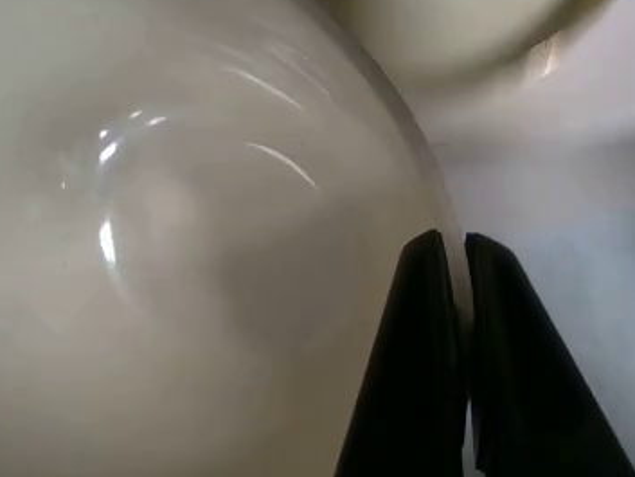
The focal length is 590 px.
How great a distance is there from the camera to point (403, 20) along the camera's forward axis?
0.935 feet

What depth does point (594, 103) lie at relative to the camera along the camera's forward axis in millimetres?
251

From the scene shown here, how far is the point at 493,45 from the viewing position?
268mm

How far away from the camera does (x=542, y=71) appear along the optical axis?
0.260 metres

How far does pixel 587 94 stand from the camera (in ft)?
0.827

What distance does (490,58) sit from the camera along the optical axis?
0.269m

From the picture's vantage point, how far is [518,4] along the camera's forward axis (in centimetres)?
26.2

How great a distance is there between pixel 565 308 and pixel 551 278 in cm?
3.5

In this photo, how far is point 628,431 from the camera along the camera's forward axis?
0.553 metres

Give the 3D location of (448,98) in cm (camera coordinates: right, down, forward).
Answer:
(6.3, -6.7, 27.7)

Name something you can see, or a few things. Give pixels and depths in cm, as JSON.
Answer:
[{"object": "smaller cream bowl", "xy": [461, 6], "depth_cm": 27.3}]

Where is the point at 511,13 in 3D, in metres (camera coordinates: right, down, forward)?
(0.089, -0.104, 0.264)

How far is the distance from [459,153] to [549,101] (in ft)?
0.155
